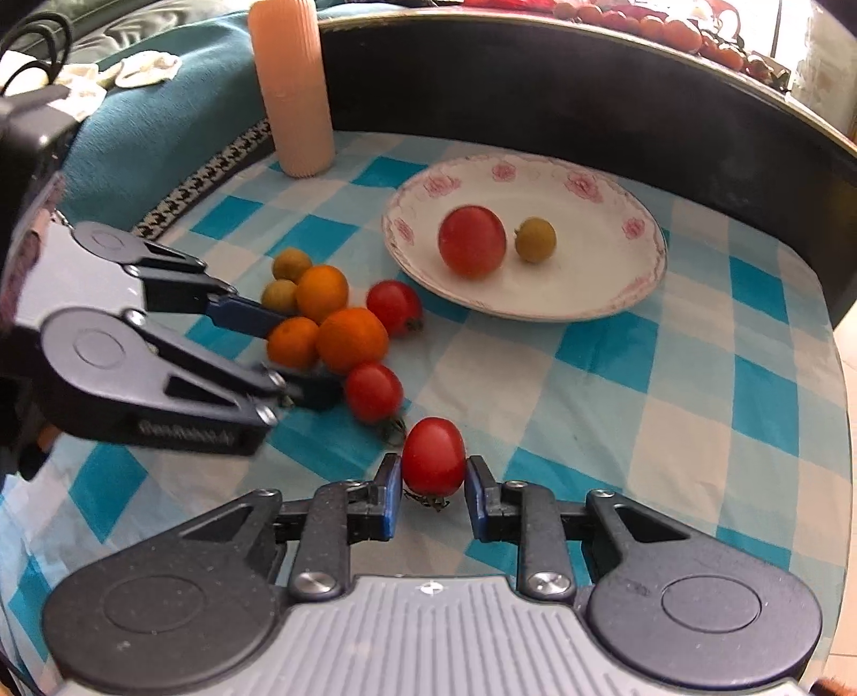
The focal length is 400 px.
The distance from the red fruit at column 471, row 240 to the plate at column 608, row 262 is 9.8 cm.
The estimated width of the red fruit at column 471, row 240 is 4.0 cm.
The red fruit at column 471, row 240 is at a depth of 21.7 cm.
The range from the camera to the plate at column 608, row 262 is 24.0 cm.
